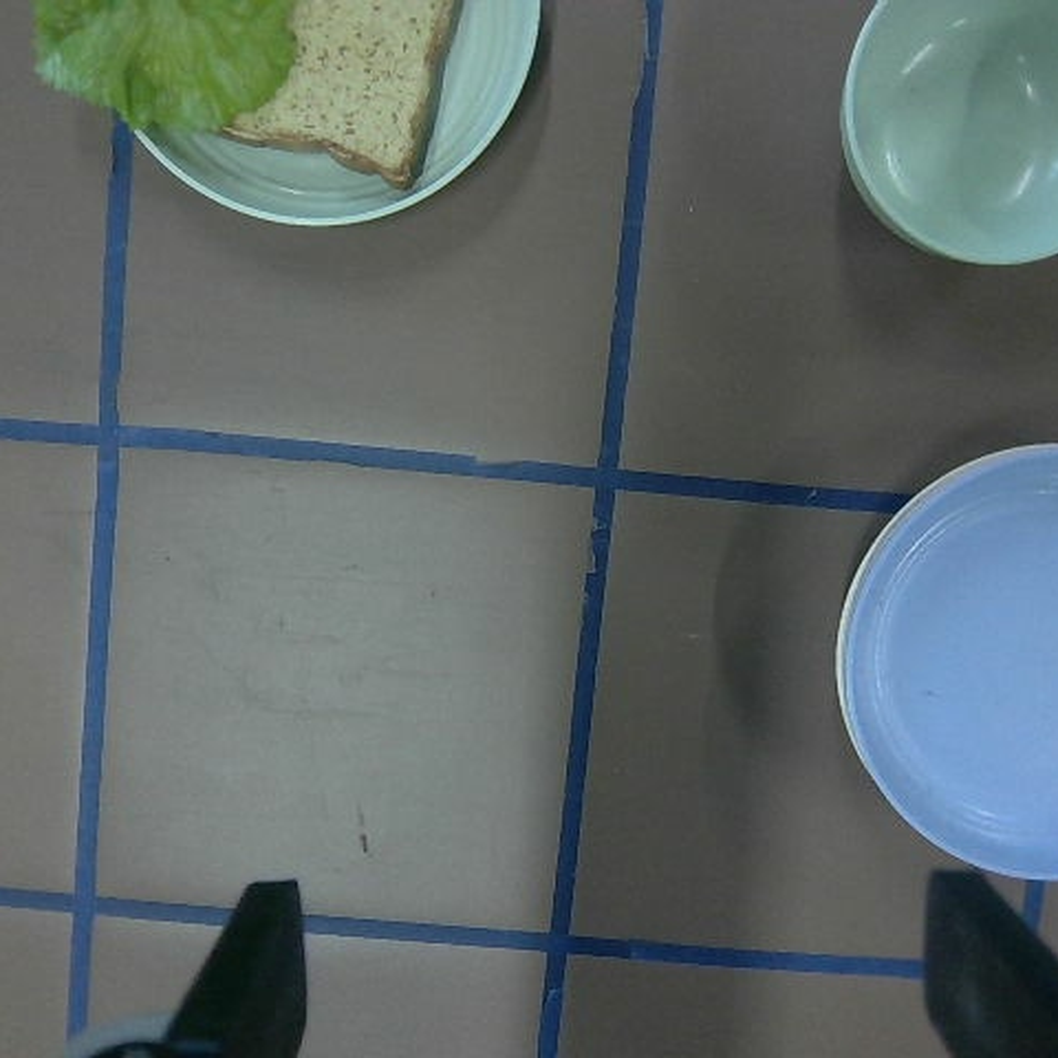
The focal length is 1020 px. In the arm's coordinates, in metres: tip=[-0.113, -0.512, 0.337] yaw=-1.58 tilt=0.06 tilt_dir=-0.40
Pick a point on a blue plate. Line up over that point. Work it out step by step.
Blue plate: pixel (1034, 649)
Going straight down, the gripper lands at: (544, 607)
Gap right in the image ≈ 0.241 m
Gap up in the image ≈ -0.025 m
Image right, in the arm's axes = (cos(yaw), sin(yaw)) = (cos(-1.58), sin(-1.58)) = (-0.009, -1.000)
Image up, in the arm's axes = (-sin(yaw), cos(yaw)) = (1.000, -0.009)
Move = gap right × image right + gap up × image up = 0.241 × (-0.009, -1.000) + (-0.025) × (1.000, -0.009) = (-0.027, -0.241) m
New position = tip + move = (-0.113, -0.512) + (-0.027, -0.241) = (-0.140, -0.753) m
Length of the move = √((-0.027)² + (-0.241)²) = 0.243 m
Lined up before the move (within 0.02 m)? 0.243 ≥ 0.02, so no
